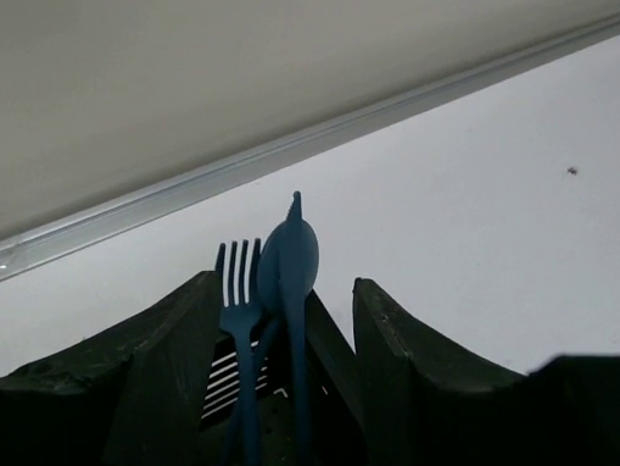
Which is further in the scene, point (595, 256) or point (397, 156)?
point (397, 156)

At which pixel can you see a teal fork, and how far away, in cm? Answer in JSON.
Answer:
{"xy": [238, 304], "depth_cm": 21.2}

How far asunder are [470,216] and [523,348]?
13.0 cm

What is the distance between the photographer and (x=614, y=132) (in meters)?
0.54

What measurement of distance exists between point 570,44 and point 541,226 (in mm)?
366

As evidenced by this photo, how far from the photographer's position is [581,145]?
517 millimetres

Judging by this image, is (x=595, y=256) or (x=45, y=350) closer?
(x=45, y=350)

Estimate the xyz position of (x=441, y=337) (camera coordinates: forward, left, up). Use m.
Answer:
(0.098, -0.027, -0.021)

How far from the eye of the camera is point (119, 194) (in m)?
0.45

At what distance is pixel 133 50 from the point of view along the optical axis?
352 mm

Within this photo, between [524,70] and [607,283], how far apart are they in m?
0.32

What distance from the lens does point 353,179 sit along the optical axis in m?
0.46

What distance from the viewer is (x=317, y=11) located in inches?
16.39

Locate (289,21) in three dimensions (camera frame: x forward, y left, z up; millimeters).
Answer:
(408, 18, 181)

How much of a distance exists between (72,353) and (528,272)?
39.7cm

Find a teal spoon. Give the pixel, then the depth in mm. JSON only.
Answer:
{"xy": [294, 255], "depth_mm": 205}

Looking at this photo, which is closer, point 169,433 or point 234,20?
point 169,433

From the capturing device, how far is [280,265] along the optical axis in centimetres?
20.4

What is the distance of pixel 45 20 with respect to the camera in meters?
0.30
